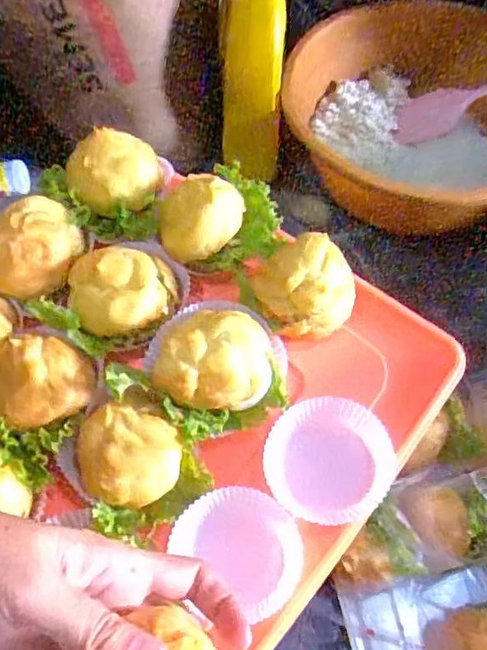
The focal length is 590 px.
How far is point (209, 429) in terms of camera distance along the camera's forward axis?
1.103 feet

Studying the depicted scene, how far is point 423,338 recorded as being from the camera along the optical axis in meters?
0.372

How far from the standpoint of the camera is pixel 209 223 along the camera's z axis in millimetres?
374

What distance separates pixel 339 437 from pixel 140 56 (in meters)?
0.428

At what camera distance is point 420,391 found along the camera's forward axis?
36.4 cm

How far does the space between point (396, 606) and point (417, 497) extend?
0.094m

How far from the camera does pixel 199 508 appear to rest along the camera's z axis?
0.322 m

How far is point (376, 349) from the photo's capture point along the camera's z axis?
0.374 meters

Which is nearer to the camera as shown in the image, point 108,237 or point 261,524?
point 261,524

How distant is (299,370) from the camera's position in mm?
374

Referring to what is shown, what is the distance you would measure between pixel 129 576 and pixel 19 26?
0.505m

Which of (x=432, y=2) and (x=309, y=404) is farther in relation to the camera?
(x=432, y=2)

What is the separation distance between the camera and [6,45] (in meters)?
0.560

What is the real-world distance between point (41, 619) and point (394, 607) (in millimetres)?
329

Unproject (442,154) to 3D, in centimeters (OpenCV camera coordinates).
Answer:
(22.3, -18.9, 68.5)

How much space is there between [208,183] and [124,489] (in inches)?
7.56

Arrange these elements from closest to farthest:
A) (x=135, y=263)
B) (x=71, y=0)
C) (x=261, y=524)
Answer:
1. (x=261, y=524)
2. (x=135, y=263)
3. (x=71, y=0)

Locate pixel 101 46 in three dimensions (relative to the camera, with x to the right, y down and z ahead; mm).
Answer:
(-133, -258, 576)

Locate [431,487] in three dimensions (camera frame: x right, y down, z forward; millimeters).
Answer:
(137, 119, 420)

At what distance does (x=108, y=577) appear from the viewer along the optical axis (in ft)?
0.759

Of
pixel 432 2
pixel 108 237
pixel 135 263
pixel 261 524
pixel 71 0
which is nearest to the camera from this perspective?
pixel 261 524

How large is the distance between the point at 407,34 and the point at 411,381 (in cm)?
45.3
